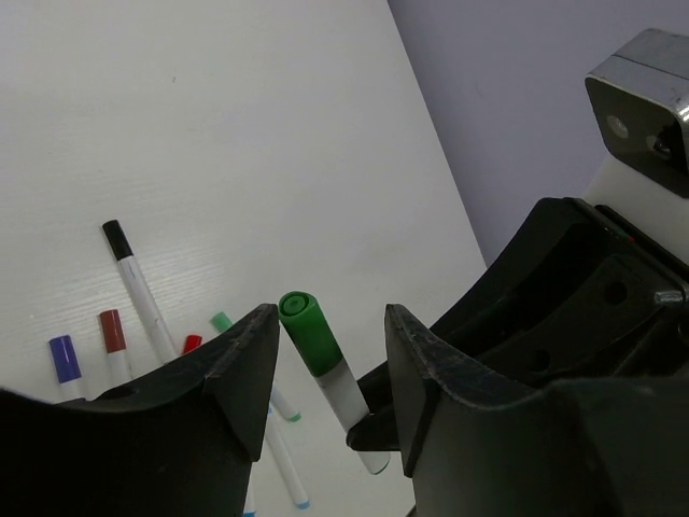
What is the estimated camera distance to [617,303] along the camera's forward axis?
13.3 centimetres

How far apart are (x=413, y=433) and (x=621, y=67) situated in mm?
127

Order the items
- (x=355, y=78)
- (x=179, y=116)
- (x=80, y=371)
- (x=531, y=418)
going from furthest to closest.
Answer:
(x=355, y=78) > (x=179, y=116) > (x=80, y=371) > (x=531, y=418)

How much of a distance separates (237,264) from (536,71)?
550 mm

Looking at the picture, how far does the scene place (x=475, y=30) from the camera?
2.230ft

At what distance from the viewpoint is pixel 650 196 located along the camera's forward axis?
15.0cm

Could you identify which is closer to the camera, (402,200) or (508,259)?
(508,259)

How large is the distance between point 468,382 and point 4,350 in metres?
0.30

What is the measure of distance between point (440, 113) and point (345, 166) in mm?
317

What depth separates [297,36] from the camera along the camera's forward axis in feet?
1.74

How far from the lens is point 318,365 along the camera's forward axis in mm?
138

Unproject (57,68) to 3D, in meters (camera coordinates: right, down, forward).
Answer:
(-0.224, -0.152, 0.322)

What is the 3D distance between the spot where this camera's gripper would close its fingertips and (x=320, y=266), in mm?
311

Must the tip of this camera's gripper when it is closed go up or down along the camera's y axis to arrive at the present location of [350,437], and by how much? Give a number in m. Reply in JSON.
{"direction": "down", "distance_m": 0.052}

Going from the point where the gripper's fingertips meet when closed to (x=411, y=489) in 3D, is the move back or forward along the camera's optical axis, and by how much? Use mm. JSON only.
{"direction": "back", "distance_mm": 55}

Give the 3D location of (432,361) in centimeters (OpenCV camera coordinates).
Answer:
(1.8, 2.1, 9.0)

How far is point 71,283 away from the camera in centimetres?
29.4

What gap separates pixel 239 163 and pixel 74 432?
0.40m

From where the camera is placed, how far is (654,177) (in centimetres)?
14.7

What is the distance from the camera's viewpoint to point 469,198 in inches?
29.94

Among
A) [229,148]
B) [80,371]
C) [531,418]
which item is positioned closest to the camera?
[531,418]

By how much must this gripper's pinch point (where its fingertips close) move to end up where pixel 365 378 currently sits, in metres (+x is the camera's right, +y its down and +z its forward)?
(0.013, 0.031, 0.026)

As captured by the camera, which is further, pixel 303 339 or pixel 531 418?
pixel 303 339

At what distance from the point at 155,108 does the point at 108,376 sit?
23.0 cm

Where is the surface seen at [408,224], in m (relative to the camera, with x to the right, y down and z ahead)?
(0.085, -0.056, 0.592)

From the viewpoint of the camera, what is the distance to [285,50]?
50.8 centimetres

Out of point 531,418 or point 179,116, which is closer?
point 531,418
